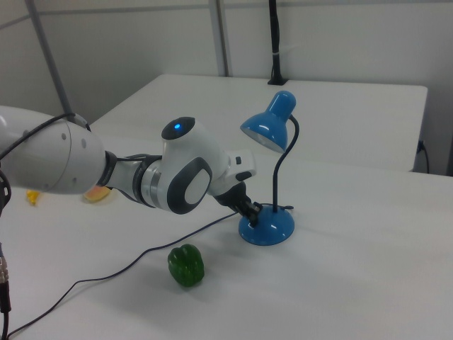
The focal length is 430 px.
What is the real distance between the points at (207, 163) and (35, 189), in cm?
32.1
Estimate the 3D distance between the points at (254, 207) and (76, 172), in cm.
44.9
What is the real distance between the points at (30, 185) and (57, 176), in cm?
3.6
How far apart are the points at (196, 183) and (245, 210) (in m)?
0.23
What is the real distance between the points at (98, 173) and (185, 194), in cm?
18.7
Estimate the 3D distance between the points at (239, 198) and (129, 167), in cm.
24.5
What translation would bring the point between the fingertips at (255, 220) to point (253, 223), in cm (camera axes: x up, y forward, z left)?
-0.5, -1.2, 0.4
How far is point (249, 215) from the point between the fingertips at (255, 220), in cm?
5.0
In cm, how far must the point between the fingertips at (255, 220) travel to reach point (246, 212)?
6.7
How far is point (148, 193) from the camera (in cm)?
79.6
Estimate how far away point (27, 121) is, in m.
0.55
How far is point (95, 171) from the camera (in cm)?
61.7
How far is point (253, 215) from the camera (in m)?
0.96
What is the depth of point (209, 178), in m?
0.81
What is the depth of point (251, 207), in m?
0.95
